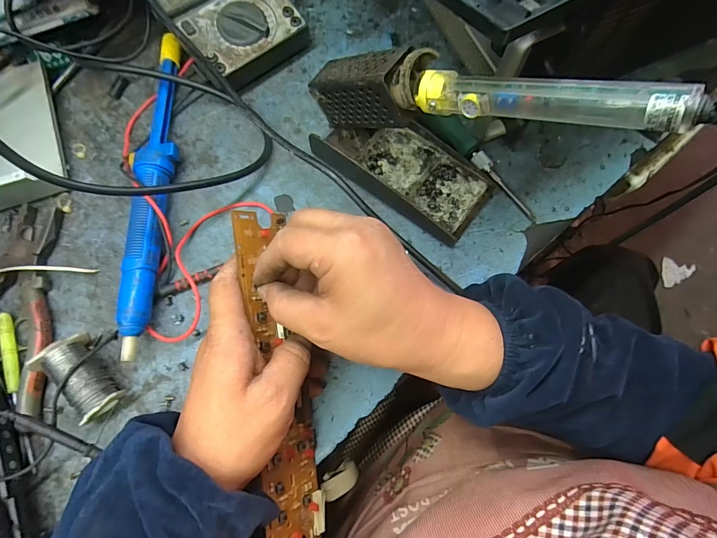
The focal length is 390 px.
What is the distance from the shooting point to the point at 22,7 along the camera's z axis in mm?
365

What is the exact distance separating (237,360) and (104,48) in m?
0.408

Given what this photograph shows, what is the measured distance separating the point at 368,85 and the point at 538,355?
0.208m

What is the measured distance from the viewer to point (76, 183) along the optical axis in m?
0.275

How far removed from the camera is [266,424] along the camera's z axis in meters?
0.230

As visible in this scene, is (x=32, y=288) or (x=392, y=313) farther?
(x=32, y=288)

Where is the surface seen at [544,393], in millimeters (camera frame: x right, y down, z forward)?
(111, 75, 235)

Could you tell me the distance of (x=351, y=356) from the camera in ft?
0.783

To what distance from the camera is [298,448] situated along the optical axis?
0.960 ft

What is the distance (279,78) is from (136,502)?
1.263 ft

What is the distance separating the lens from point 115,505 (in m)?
0.212

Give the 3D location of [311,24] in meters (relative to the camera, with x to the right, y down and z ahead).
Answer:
(-0.052, -0.271, 0.434)

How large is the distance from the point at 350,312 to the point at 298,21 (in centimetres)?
31.9

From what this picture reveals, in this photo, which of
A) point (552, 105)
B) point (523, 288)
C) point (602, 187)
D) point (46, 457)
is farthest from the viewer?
point (602, 187)

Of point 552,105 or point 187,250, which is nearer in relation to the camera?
point 552,105

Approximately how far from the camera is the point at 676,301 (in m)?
1.161

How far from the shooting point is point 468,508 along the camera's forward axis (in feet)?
0.789

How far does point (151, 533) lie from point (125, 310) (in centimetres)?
17.1

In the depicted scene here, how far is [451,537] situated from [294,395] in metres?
0.123

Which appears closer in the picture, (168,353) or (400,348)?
(400,348)

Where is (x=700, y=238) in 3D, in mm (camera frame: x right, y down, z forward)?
(1064, -95, 1222)

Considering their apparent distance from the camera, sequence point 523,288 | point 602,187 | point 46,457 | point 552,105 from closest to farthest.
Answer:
point 552,105 → point 523,288 → point 46,457 → point 602,187

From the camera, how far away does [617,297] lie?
602mm
